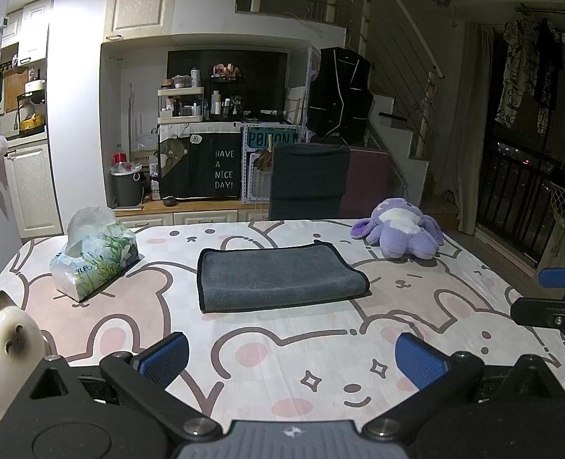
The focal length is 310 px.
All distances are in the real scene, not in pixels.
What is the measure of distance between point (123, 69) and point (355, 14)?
1864 mm

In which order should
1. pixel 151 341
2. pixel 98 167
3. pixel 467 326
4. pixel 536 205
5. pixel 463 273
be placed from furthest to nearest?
1. pixel 536 205
2. pixel 98 167
3. pixel 463 273
4. pixel 467 326
5. pixel 151 341

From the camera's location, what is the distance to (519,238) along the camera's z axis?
240.6 centimetres

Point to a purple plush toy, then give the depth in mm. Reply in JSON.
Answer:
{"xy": [402, 229], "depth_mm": 708}

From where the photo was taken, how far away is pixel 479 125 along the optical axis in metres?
2.623

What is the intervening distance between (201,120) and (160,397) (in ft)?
7.682

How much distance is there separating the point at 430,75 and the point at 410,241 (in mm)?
2278

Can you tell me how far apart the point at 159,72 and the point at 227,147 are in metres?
0.922

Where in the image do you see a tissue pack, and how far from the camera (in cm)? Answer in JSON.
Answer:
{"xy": [94, 252], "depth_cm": 50.4}

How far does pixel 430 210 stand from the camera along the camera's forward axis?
2855 millimetres

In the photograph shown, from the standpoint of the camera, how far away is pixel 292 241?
2.459 feet

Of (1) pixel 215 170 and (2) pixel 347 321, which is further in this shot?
(1) pixel 215 170

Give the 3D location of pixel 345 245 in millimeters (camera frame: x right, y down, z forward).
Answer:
(154, 37, 751)

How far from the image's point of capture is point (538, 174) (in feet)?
7.029

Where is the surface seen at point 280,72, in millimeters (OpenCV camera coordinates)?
(-22, -1331, 2420)

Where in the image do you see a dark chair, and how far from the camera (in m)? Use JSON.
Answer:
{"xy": [308, 181], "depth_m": 1.482}

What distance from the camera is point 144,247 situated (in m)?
0.678

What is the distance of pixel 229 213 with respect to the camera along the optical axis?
2351mm

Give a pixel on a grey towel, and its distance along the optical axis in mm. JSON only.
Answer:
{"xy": [278, 277], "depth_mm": 586}

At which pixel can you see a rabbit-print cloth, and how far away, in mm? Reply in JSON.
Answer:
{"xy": [326, 350], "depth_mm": 436}

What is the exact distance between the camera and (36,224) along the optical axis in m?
2.006

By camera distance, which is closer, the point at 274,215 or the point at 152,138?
the point at 274,215
